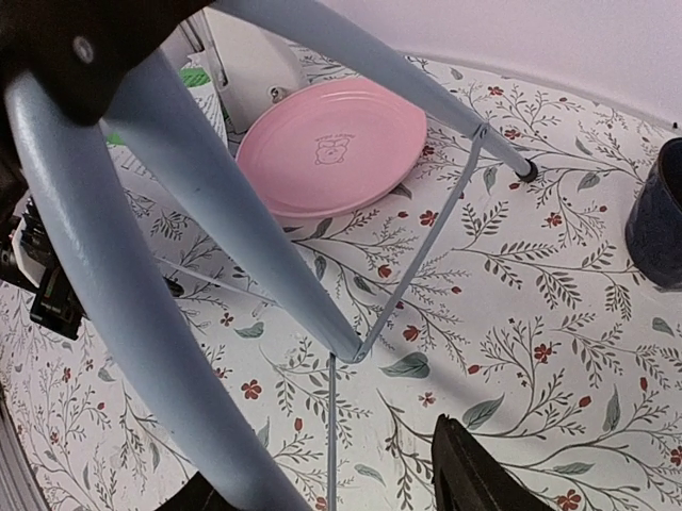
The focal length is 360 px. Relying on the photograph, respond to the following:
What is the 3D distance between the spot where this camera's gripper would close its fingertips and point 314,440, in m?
0.161

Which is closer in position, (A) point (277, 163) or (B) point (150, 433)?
(B) point (150, 433)

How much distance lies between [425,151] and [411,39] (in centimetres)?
23.2

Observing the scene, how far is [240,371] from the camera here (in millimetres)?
274

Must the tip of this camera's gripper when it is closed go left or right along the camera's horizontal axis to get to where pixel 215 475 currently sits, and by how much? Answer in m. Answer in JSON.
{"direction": "left", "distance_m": 0.025}

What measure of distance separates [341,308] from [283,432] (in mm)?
105

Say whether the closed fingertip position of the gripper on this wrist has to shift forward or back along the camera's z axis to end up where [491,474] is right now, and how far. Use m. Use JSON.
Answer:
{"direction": "back", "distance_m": 0.031}

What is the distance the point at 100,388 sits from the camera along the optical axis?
0.299 metres

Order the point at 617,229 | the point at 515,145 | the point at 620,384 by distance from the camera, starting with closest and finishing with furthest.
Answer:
the point at 620,384 → the point at 617,229 → the point at 515,145

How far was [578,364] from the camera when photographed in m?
0.207

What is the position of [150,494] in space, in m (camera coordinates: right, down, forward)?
(-0.163, 0.205, 0.232)

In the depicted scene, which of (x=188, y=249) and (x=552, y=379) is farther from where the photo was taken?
(x=188, y=249)

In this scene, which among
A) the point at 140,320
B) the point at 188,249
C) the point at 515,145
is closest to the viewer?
the point at 140,320

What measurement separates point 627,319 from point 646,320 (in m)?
0.018

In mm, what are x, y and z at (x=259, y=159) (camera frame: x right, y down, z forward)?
(-90, -103, 380)

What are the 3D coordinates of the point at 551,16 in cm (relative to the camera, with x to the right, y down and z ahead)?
(23.5, -26.7, 30.1)

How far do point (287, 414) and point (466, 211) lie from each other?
0.216 meters

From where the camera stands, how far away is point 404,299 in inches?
10.60

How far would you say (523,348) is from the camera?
0.740ft

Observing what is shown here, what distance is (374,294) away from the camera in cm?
27.8

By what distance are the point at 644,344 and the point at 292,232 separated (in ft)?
1.017

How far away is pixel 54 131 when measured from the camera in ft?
0.136

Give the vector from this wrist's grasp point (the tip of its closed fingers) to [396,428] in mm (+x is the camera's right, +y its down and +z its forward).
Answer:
(35, 65, 130)

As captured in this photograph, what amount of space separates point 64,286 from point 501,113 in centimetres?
42.2

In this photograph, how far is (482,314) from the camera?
0.247 m

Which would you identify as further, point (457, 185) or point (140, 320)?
point (457, 185)

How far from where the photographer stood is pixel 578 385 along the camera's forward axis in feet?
0.658
